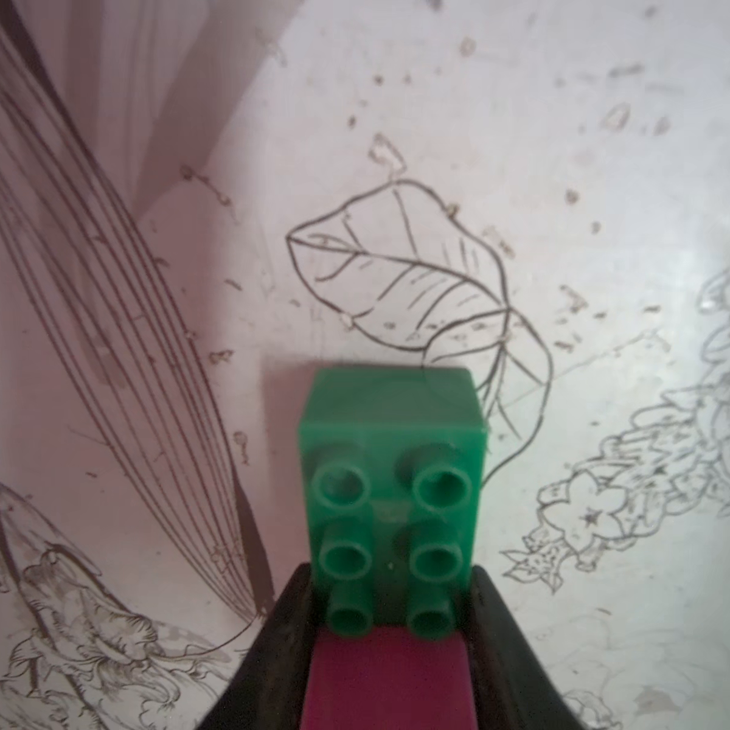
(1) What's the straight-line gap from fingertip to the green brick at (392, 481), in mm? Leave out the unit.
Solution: 35
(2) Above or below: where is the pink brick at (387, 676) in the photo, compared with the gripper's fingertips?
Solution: below
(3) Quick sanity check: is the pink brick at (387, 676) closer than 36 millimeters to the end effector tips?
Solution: yes
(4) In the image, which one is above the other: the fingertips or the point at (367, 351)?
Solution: the point at (367, 351)
